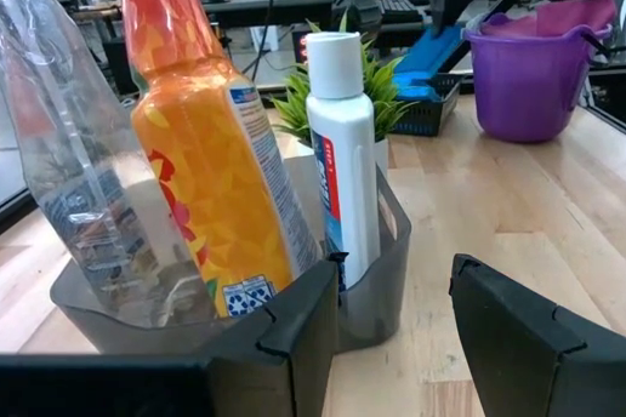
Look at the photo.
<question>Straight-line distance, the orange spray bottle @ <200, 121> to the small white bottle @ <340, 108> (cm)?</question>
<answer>6.8 cm.</answer>
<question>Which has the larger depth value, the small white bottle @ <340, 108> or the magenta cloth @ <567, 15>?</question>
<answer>The magenta cloth.</answer>
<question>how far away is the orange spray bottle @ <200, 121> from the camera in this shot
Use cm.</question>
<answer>19.1 cm.</answer>
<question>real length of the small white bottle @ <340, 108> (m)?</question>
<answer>0.136 m.</answer>
